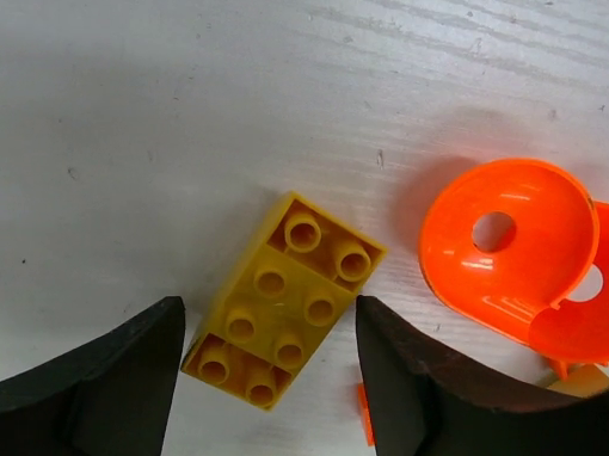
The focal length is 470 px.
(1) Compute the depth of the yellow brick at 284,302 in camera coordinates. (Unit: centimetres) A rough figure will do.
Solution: approx. 13 centimetres
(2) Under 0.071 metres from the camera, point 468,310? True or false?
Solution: false
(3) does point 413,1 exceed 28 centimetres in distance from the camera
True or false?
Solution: false
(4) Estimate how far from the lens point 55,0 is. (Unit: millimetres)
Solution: approx. 120 millimetres
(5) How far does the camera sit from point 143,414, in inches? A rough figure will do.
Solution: approx. 4 inches
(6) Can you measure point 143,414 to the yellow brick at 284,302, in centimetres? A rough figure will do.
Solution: approx. 5 centimetres
